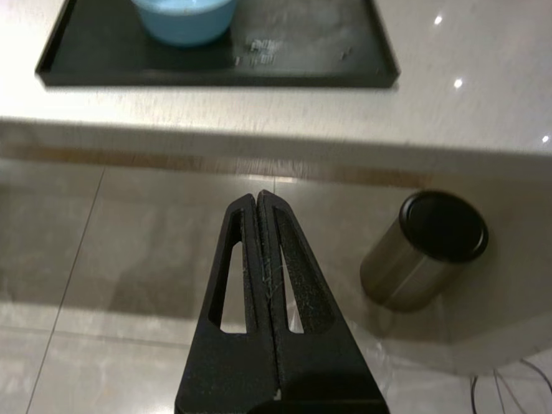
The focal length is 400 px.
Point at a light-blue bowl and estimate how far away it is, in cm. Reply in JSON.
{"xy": [186, 20], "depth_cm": 40.8}
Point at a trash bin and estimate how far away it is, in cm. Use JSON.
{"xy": [435, 238], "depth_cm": 93.2}
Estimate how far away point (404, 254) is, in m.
0.978
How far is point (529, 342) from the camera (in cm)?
80.9
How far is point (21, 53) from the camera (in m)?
0.445
